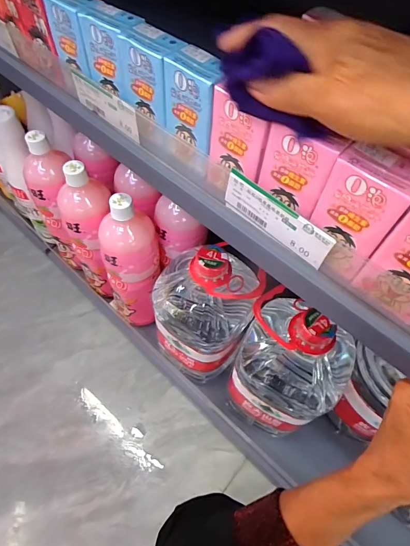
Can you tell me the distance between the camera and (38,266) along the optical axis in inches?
34.97

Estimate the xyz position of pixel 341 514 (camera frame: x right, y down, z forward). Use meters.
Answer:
(0.110, 0.195, 0.275)

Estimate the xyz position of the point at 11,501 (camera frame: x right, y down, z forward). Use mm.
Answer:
(-366, 432, 641)

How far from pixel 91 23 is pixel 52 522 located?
0.778 meters

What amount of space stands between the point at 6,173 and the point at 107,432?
1.802 ft

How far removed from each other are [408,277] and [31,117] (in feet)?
2.383

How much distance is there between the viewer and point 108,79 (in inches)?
12.58

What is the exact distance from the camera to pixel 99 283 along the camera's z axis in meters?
0.661

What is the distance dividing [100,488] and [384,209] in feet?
2.334

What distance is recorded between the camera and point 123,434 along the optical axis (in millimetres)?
703

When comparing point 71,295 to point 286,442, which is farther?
point 71,295

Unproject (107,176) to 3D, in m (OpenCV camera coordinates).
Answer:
(-0.173, -0.172, 0.604)

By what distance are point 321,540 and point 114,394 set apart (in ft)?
1.817

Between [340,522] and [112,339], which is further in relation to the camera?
[112,339]

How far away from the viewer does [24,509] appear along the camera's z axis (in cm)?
63.3

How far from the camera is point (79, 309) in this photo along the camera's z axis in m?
0.843

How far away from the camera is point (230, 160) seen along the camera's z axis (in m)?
0.275

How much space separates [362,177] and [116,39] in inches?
8.97

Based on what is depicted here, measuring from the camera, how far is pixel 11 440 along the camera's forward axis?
698mm

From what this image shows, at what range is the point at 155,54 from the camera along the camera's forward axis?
260 mm

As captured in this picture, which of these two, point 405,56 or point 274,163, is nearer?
point 405,56

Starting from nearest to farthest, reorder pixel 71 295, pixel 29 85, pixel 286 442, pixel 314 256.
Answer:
pixel 314 256
pixel 29 85
pixel 286 442
pixel 71 295

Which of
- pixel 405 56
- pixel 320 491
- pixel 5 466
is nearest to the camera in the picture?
pixel 405 56
